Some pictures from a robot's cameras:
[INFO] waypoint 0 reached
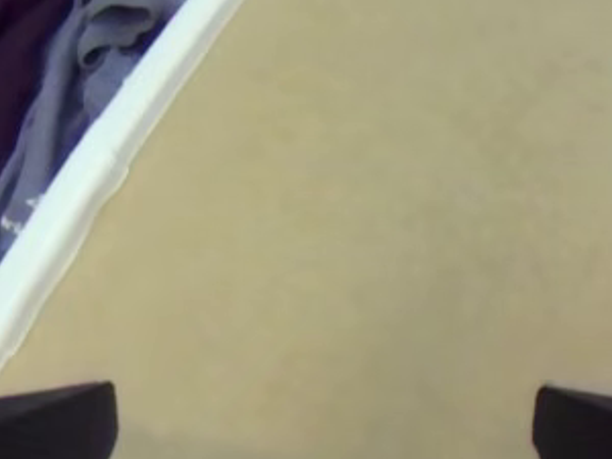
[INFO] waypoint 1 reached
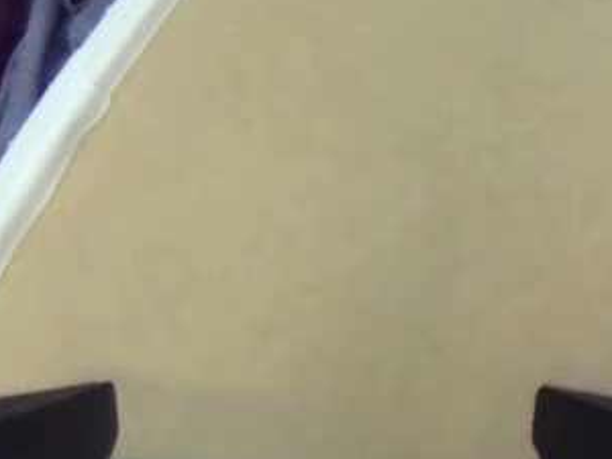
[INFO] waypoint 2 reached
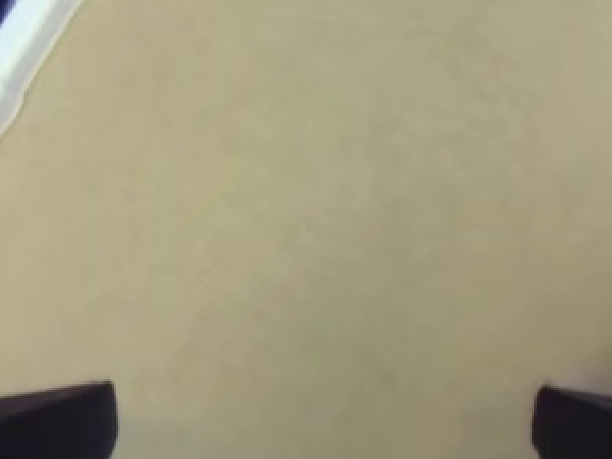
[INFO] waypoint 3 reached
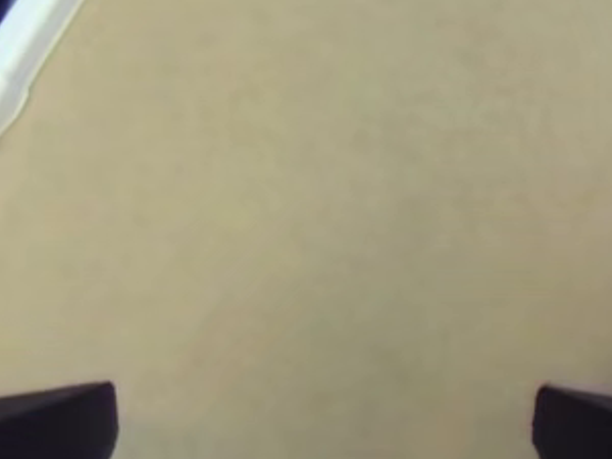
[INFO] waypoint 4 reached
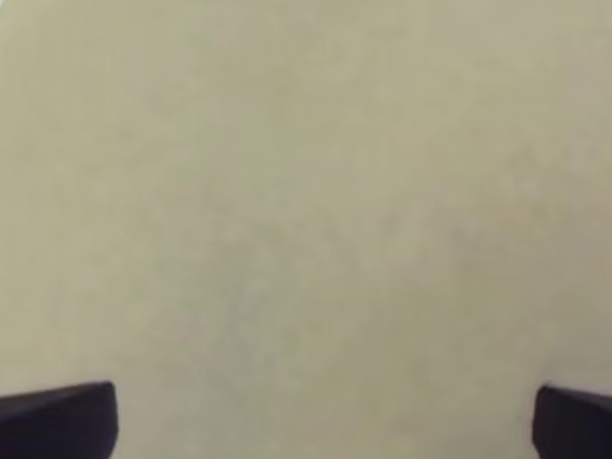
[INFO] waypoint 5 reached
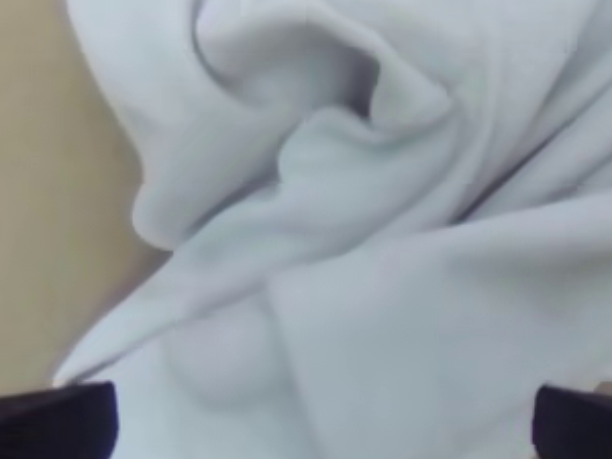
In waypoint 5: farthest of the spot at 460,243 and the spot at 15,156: the spot at 15,156
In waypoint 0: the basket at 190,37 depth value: 32.6 centimetres
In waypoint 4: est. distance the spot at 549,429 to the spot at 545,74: 21.1 centimetres
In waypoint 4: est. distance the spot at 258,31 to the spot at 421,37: 6.9 centimetres
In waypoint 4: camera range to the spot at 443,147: 27.6 centimetres
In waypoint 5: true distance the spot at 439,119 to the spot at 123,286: 9.7 centimetres
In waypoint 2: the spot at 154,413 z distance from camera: 23.8 centimetres
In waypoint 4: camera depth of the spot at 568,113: 27.5 centimetres
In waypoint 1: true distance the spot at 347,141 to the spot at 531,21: 10.4 centimetres
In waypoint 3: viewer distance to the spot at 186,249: 24.1 centimetres
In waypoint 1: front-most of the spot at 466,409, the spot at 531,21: the spot at 466,409
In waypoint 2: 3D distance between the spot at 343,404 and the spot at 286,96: 11.2 centimetres
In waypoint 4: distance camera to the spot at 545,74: 27.8 centimetres
